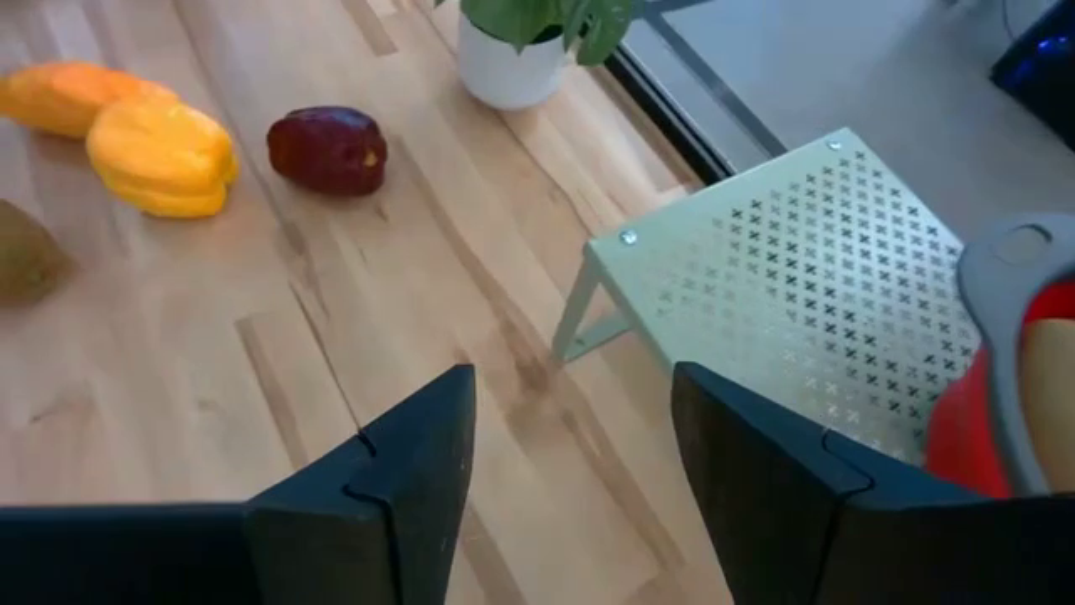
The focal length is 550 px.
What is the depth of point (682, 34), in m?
2.017
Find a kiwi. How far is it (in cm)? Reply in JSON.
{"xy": [36, 263], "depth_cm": 33.8}
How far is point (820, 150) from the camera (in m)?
0.348
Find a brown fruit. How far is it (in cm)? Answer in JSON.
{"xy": [326, 142], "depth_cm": 39.1}
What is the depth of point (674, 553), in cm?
35.0
